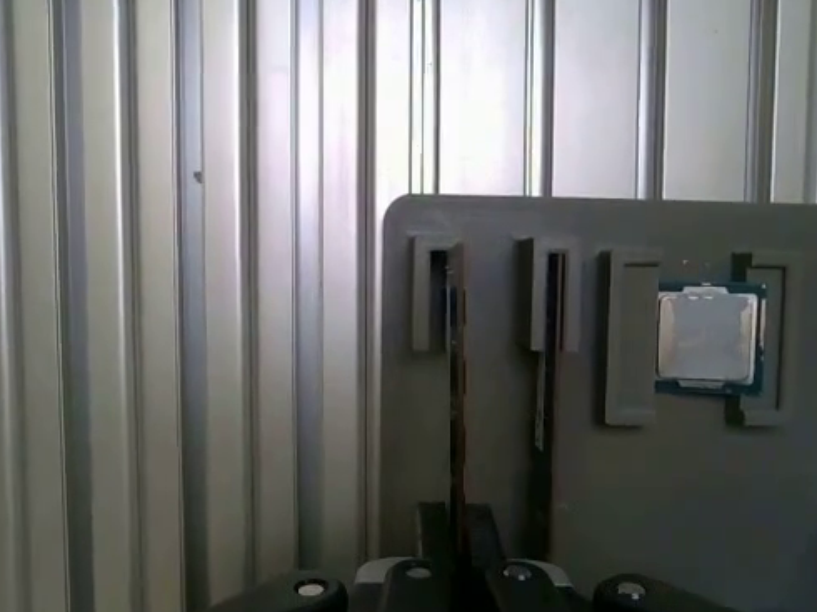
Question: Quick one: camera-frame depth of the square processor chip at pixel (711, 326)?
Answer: That's 21.4cm.

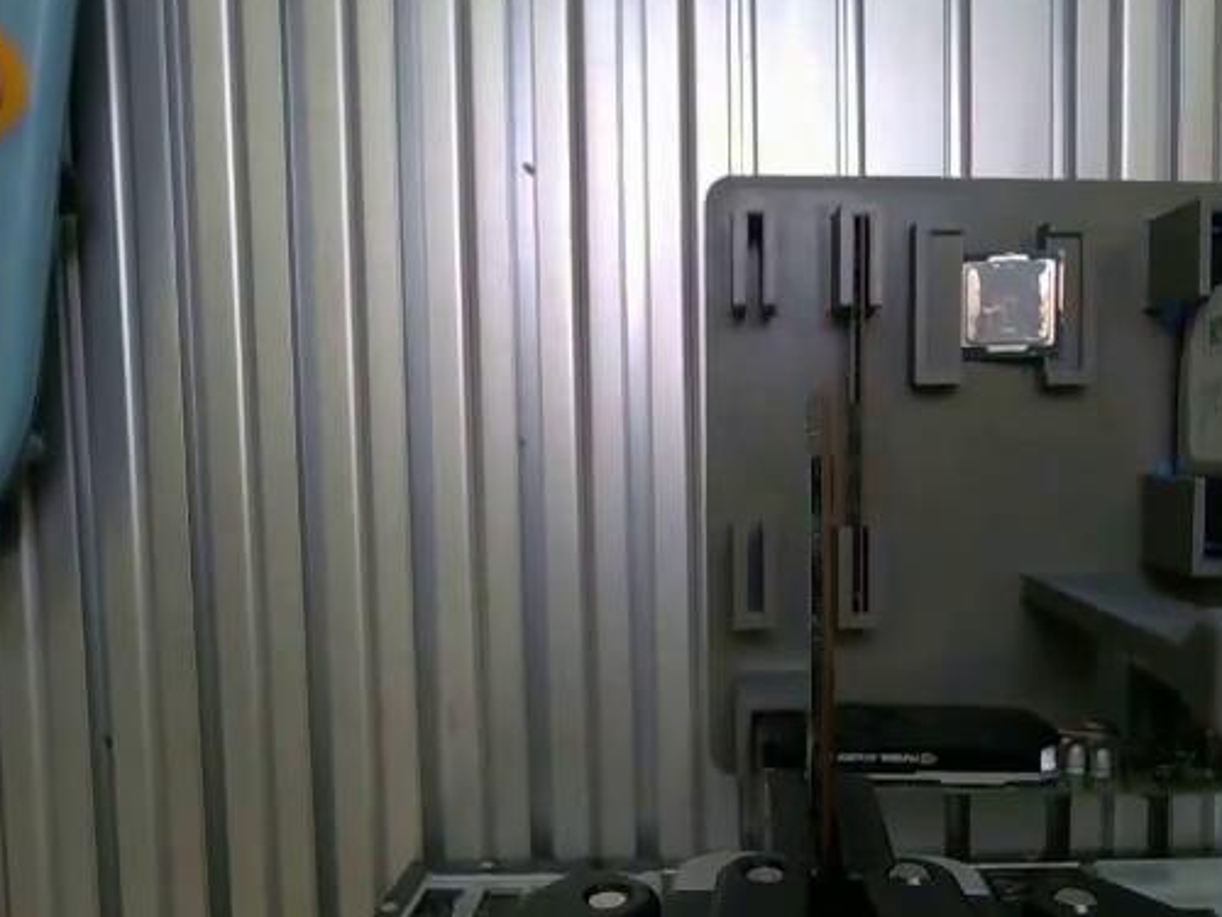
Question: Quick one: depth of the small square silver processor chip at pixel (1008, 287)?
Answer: That's 33.7cm.

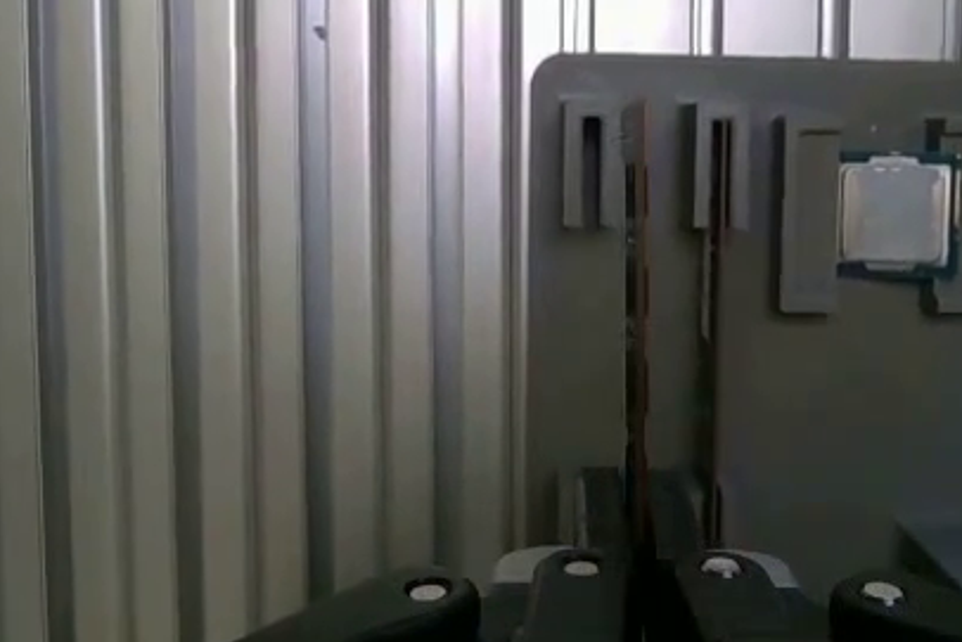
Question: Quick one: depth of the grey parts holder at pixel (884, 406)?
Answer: That's 28.4cm.

